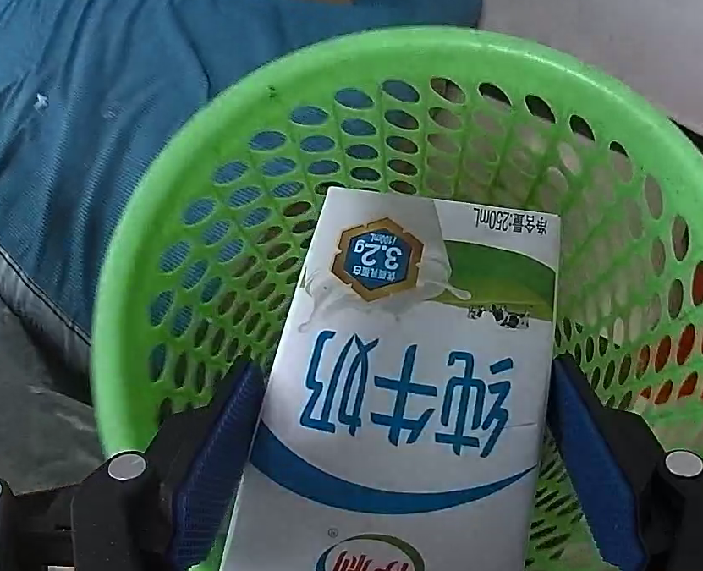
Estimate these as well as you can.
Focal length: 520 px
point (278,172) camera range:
25.6 cm
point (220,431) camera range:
9.4 cm
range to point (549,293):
11.7 cm
